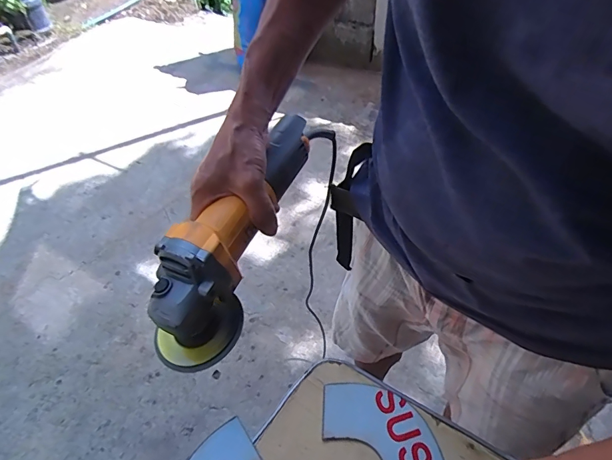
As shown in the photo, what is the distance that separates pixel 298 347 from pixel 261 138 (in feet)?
3.060

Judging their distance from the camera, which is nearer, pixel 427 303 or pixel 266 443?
pixel 266 443

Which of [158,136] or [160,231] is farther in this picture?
[158,136]

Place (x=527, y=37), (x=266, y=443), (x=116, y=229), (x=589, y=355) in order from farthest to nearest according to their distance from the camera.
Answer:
(x=116, y=229) > (x=266, y=443) > (x=589, y=355) > (x=527, y=37)

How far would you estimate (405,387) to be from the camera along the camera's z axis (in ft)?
3.751

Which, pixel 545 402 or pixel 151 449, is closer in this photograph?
pixel 545 402

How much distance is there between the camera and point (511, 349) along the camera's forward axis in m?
0.391

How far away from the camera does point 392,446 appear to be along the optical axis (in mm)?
385

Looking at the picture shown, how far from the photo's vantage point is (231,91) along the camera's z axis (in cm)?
231.6

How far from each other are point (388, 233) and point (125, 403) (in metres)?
1.060

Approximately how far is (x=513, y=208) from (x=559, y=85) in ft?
0.256

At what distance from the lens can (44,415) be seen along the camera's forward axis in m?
1.125

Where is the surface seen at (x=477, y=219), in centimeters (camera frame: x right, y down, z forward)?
(11.5, -0.7, 27.4)

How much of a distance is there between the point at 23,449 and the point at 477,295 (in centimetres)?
128.3

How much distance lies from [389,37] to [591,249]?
7.99 inches

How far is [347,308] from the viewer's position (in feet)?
2.223

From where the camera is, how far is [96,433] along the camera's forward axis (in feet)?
3.562

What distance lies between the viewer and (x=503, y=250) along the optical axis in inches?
10.64

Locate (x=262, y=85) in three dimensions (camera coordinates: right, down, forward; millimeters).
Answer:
(-42, -140, 400)

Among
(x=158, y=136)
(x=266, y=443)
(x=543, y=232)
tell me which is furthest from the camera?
(x=158, y=136)

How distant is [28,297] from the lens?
1.419 meters

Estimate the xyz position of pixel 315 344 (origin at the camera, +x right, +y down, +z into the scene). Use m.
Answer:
(0.030, 0.349, 1.226)

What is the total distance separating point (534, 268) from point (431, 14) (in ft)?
0.546
